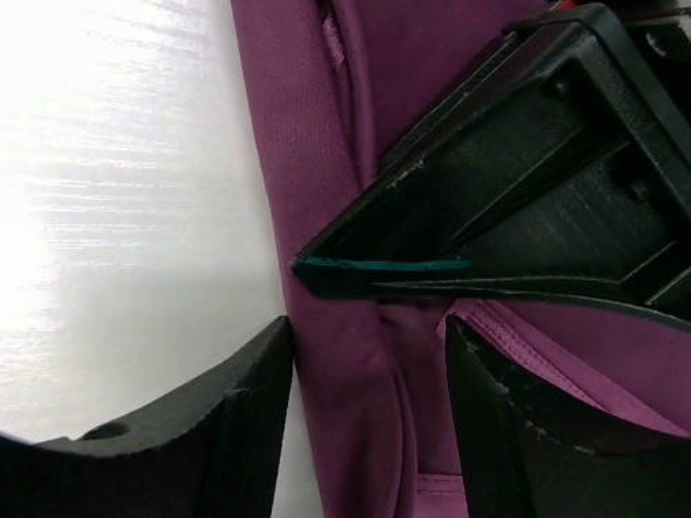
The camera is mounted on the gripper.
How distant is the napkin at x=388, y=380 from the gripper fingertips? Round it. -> 2 cm
